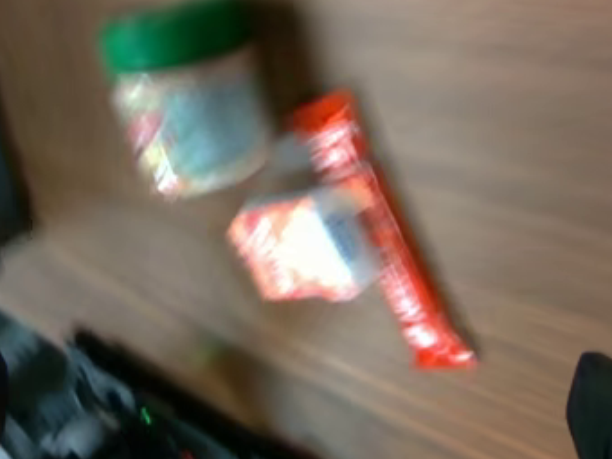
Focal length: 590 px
Question: In a photo editor, should I drag the package located at x=326, y=128 right or left to bring it horizontally closer to the small jar located at x=175, y=49?
Answer: left

Question: If someone said the small jar located at x=175, y=49 is to the right of the package located at x=326, y=128 in this photo, would they be right?
Answer: no

Question: Turn the image upside down: which of the package located at x=326, y=128 or the small jar located at x=175, y=49 would now appear lower?
Answer: the small jar

Question: With y measured upward from the image's bottom edge, which of the small jar located at x=175, y=49 or the package located at x=326, y=128 comes first when sorting by y ascending?
Answer: the package

